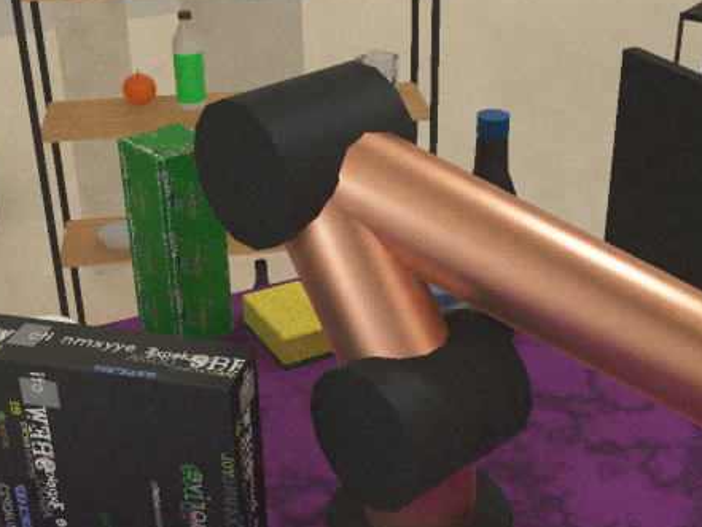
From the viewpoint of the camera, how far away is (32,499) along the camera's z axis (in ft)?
2.65

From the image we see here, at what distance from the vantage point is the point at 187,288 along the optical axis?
1.09 metres

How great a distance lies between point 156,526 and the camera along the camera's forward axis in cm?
79.1

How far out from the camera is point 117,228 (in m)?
2.72

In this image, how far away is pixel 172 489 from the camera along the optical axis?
30.36 inches

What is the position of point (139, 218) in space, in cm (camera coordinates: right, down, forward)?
(-19.9, -4.2, 108.3)

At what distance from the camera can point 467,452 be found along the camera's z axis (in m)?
0.77

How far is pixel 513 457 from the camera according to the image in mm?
962

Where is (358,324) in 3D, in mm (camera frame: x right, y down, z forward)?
(5, 41, 773)

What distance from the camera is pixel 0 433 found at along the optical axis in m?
0.79

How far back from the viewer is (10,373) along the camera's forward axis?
76.0 cm
